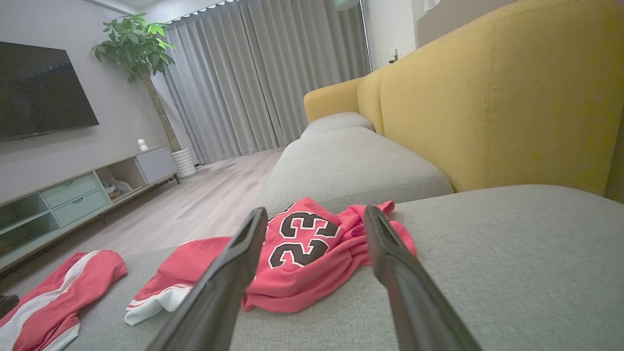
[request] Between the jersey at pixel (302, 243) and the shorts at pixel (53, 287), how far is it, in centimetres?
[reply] roughly 44.5 centimetres
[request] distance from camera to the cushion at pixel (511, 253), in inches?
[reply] roughly 10.0 inches
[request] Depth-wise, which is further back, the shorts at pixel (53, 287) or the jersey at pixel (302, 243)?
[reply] the shorts
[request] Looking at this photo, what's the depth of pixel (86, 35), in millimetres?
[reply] roughly 2337 millimetres
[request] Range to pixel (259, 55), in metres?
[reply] roughly 3.305 metres
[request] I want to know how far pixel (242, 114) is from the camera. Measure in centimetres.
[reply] roughly 361.1 centimetres
